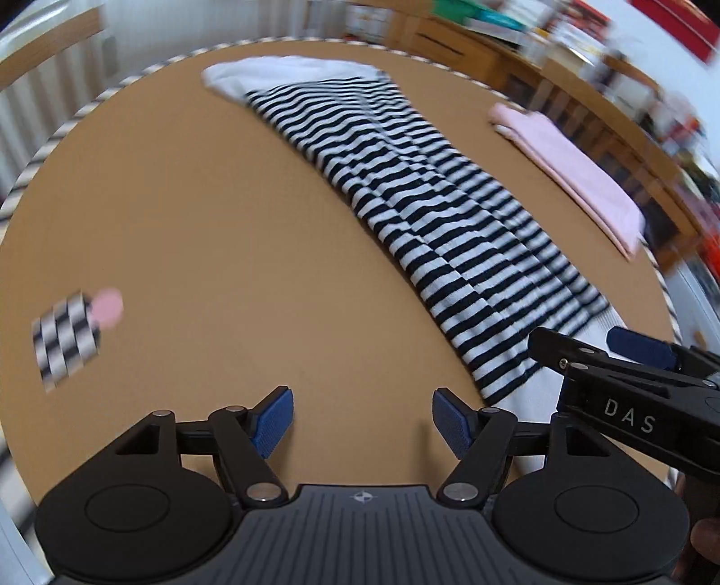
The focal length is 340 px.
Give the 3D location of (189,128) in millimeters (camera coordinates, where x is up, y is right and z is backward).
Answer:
(195, -174, -279)

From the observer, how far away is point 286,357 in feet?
0.638

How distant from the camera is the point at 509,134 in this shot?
40.6cm

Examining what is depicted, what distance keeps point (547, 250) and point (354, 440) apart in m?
0.250

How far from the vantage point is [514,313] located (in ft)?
0.776

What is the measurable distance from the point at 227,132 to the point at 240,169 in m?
0.068

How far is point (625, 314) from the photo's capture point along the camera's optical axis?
0.994 feet

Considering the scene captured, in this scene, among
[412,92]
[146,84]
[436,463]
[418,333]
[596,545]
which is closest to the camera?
[596,545]

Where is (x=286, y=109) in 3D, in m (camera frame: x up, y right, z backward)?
(0.213, -0.073, -0.295)

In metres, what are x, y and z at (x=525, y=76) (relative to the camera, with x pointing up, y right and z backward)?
(0.688, 0.478, -0.698)

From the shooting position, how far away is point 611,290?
12.40 inches

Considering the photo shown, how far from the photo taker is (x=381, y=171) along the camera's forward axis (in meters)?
0.266

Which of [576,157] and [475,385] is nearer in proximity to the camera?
[475,385]

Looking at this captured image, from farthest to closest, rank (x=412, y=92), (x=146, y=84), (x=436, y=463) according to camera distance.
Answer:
1. (x=412, y=92)
2. (x=146, y=84)
3. (x=436, y=463)

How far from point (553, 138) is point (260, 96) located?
1.577 feet

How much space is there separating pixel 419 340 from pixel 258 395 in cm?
10.7

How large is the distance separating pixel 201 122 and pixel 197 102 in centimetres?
5.4

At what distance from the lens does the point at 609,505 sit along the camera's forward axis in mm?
46

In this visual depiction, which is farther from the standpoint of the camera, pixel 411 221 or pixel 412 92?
pixel 412 92

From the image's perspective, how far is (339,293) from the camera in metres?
0.223

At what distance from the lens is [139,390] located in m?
0.163

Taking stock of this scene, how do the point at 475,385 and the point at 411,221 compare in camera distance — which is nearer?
the point at 475,385

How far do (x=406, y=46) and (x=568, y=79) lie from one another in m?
0.551
